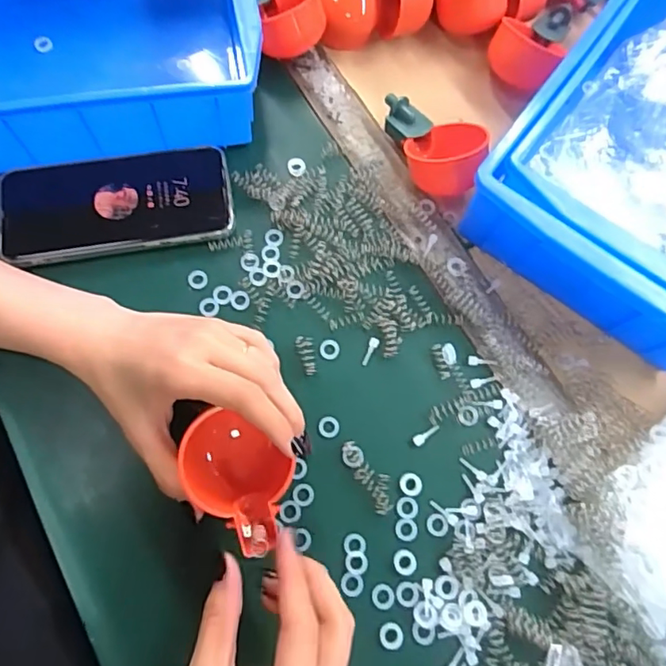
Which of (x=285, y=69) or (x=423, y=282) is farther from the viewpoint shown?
(x=285, y=69)

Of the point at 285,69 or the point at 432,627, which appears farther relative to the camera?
the point at 285,69

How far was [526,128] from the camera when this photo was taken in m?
0.353

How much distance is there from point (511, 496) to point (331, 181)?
10.30 inches

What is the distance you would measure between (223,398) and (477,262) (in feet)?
0.747

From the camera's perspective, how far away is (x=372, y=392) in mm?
383

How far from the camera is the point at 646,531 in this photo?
0.357 metres

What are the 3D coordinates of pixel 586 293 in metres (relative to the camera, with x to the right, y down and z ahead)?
(0.177, -0.029, 0.376)

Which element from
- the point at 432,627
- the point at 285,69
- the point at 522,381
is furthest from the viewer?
the point at 285,69

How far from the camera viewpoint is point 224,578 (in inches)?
11.41

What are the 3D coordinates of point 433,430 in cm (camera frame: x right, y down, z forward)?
(6.9, 6.5, 37.7)

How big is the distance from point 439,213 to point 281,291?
0.143 meters

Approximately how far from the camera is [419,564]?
13.95 inches

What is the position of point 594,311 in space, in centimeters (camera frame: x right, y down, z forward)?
(19.1, -1.7, 39.4)

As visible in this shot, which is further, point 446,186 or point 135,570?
point 446,186

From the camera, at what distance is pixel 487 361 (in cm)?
39.0

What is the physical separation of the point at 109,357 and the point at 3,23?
32.6 cm

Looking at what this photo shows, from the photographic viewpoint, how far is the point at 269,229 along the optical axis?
0.403 meters

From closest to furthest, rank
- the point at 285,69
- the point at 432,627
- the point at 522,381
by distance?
the point at 432,627, the point at 522,381, the point at 285,69

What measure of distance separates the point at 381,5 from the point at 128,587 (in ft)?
1.612

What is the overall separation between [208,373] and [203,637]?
0.424 feet

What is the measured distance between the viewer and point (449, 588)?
35.0 centimetres

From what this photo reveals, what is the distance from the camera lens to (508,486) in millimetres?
368
